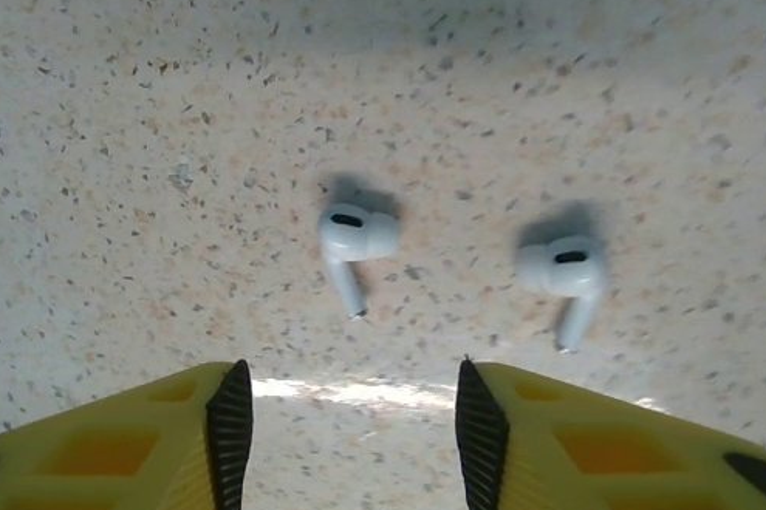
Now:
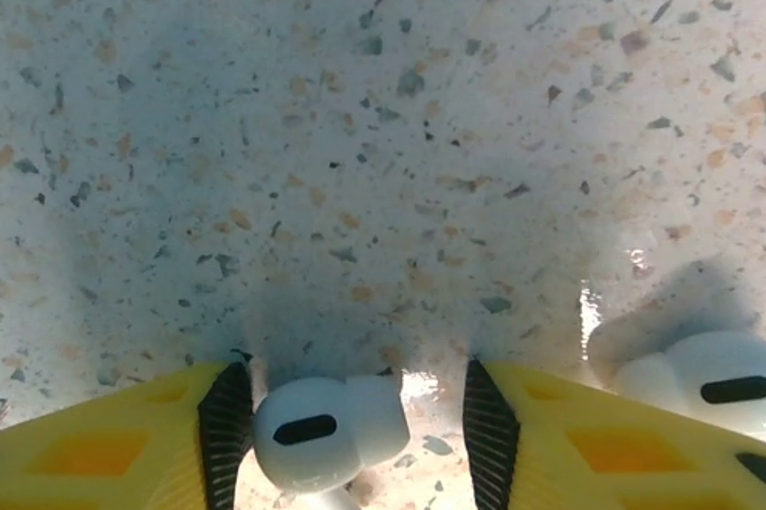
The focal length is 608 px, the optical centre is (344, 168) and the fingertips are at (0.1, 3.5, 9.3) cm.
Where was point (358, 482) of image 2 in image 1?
[363, 271]
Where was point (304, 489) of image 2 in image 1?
[335, 253]
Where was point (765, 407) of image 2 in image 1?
[581, 267]
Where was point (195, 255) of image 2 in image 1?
[315, 125]
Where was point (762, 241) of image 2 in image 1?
[615, 197]
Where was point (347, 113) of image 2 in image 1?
[411, 71]
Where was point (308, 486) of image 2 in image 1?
[336, 249]
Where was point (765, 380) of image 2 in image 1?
[585, 253]
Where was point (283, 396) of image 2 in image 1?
[337, 206]
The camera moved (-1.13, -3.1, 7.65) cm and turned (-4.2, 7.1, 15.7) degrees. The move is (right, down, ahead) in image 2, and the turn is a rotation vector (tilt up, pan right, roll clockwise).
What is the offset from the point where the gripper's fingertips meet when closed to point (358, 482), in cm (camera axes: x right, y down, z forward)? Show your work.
Match in image 1: (363, 271)
Lens distortion: small
Corrected for the turn = (363, 271) rotated by (4.2, -7.1, -15.7) degrees = (310, 228)
Disparity in y = 228 - 482 = -254 px
Pixels from centre = 228 - 168 = 60 px
Depth = (focal length * move down - pixels from centre * move ahead) / disparity = (608 * (-3.1) - 60 * 7.65) / (-254) = (-1884.8 - 459) / (-254) = -2343.8 / (-254) = 9.2 cm
Right of the camera = (x - centre x) * depth / focal length = (358 - 344) * 9.2 / 608 = 0.2 cm
Down from the camera = (y - centre y) * depth / focal length = (482 - 168) * 9.2 / 608 = 4.8 cm
Offset = (right, down, depth) - fingertips = (0.2, 4.8, 9.2) - (0.1, 3.5, 9.3) = (0.1, 1.3, -0.1) cm
Between the fingers? maybe
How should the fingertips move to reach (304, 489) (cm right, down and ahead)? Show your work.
Match in image 1: (335, 253)
Lens distortion: small
Corrected for the turn = (335, 253) rotated by (4.2, -7.1, -15.7) degrees = (278, 218)
Disparity in y = 218 - 489 = -271 px
Pixels from centre = 218 - 168 = 50 px
Depth = (focal length * move down - pixels from centre * move ahead) / disparity = (608 * (-3.1) - 50 * 7.65) / (-271) = (-1884.8 - 382.5) / (-271) = -2267.3 / (-271) = 8.4 cm
Right of the camera = (x - centre x) * depth / focal length = (304 - 344) * 8.4 / 608 = -0.6 cm
Down from the camera = (y - centre y) * depth / focal length = (489 - 168) * 8.4 / 608 = 4.4 cm
Offset = (right, down, depth) - fingertips = (-0.6, 4.4, 8.4) - (0.1, 3.5, 9.3) = (-0.7, 0.9, -0.9) cm
Between the fingers? yes
